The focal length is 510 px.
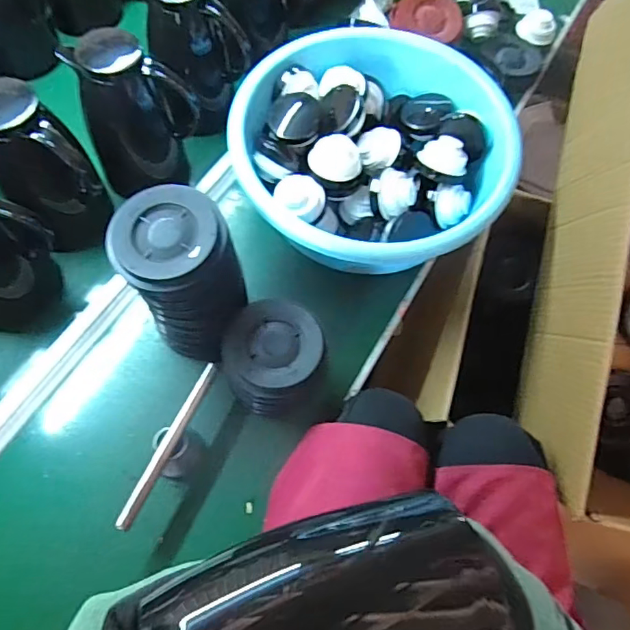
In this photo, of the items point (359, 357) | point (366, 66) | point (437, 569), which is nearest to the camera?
point (437, 569)

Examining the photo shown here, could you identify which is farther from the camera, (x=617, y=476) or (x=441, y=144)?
(x=617, y=476)

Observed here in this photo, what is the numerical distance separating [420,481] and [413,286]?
0.30 metres

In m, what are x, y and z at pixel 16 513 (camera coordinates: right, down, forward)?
(-0.350, 0.233, 0.598)

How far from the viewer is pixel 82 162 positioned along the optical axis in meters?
0.63

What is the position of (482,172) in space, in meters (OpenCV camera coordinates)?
(0.241, -0.206, 0.736)

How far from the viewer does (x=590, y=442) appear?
1.799 feet

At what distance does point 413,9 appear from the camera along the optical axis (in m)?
0.90

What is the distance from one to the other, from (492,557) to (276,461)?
1.156ft

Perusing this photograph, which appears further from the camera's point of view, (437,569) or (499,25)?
(499,25)

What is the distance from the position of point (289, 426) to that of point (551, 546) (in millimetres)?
318

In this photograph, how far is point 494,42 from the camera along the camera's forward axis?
3.128 feet

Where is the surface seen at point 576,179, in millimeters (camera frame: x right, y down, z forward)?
(341, -176, 664)

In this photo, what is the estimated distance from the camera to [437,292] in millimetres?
842

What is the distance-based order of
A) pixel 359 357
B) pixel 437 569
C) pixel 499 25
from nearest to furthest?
pixel 437 569 < pixel 359 357 < pixel 499 25

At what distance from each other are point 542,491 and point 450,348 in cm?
26.0

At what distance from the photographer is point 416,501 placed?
331 millimetres

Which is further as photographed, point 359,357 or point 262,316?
point 359,357

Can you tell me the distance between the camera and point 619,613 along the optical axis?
764 mm

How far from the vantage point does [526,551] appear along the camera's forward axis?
20.32 inches

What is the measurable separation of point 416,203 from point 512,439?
34.5cm

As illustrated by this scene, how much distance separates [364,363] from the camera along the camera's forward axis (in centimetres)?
69.3

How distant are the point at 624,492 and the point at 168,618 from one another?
0.83 meters
